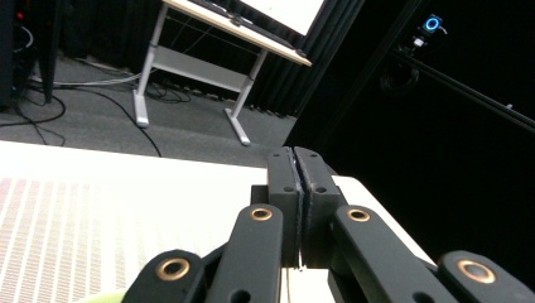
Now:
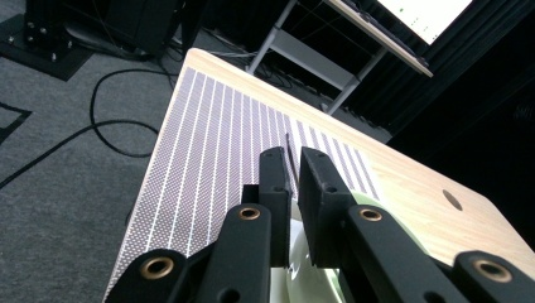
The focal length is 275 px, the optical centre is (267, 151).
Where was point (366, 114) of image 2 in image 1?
[271, 107]
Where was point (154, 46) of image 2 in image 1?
[2, 95]
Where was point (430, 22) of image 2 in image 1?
[299, 15]
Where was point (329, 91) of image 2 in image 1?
[229, 94]
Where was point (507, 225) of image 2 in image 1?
[369, 198]
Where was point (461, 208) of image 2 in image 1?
hidden
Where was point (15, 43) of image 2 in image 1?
out of view
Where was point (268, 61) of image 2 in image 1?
[157, 79]
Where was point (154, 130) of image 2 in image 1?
hidden
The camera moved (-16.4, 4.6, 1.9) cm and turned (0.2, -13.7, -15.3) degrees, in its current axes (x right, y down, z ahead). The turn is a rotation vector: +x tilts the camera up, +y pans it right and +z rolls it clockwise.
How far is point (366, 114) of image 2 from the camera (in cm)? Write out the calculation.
Match in image 1: (271, 107)
Lens distortion: small
Without the rotation = (271, 107) rotated by (-0.2, 13.7, 15.3) degrees = (349, 118)
Shift in x = 349 - 366 = -17 px
Pixels from centre = 349 - 267 = 82 px
Depth = (focal length * move right - pixels from centre * move ahead) / shift = (275 * (-16.4) - 82 * 1.9) / (-17) = (-4510 - 155.8) / (-17) = -4665.8 / (-17) = 274.5 cm
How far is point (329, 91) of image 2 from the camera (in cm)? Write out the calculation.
Match in image 1: (229, 94)
Lens distortion: small
Without the rotation = (229, 94) rotated by (-0.2, 13.7, 15.3) degrees = (311, 96)
Shift in x = 311 - 329 = -18 px
Pixels from centre = 311 - 267 = 44 px
Depth = (focal length * move right - pixels from centre * move ahead) / shift = (275 * (-16.4) - 44 * 1.9) / (-18) = (-4510 - 83.6) / (-18) = -4593.6 / (-18) = 255.2 cm
